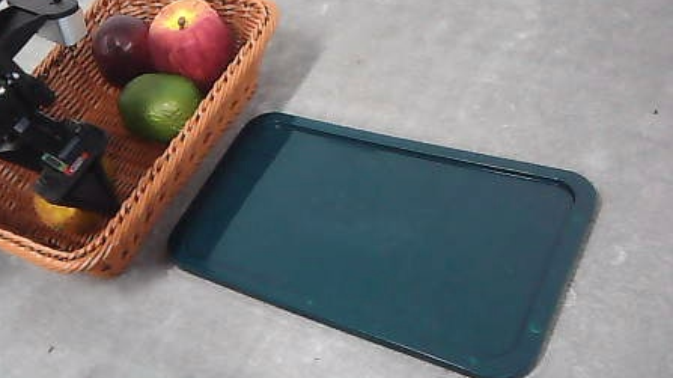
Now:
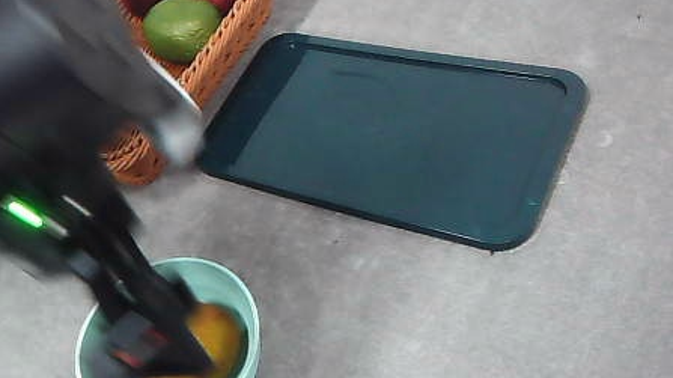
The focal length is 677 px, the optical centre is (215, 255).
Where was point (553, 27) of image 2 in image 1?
[560, 120]
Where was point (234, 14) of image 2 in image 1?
[213, 96]
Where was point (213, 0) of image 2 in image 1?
[193, 78]
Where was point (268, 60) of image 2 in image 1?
[251, 142]
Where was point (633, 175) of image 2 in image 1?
[649, 301]
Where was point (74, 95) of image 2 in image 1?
moved
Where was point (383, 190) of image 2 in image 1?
[370, 301]
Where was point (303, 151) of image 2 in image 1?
[284, 249]
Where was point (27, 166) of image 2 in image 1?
moved
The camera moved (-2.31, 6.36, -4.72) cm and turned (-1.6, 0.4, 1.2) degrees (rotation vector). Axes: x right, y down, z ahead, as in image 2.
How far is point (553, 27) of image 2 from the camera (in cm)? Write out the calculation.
Same point in image 1: (560, 120)
Lens distortion: small
Corrected for the turn = (560, 120) rotated by (1.6, -0.4, -1.2) degrees = (553, 94)
Parallax in y = 94 - 27 = 67 px
Pixels from centre = 94 - 255 = -161 px
Depth = (focal length * move down - pixels from centre * move ahead) / parallax = (677 * 6.36 - (-161) * (-4.72)) / 67 = (4305.72 - 759.92) / 67 = 3545.8 / 67 = 52.9 cm
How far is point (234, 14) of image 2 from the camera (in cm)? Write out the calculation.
Same point in image 1: (213, 96)
Lens distortion: small
Corrected for the turn = (213, 96) rotated by (1.6, -0.4, -1.2) degrees = (205, 76)
Parallax in y = 76 - 14 = 62 px
Pixels from centre = 76 - 255 = -179 px
Depth = (focal length * move down - pixels from centre * move ahead) / parallax = (677 * 6.36 - (-179) * (-4.72)) / 62 = (4305.72 - 844.88) / 62 = 3460.84 / 62 = 55.8 cm
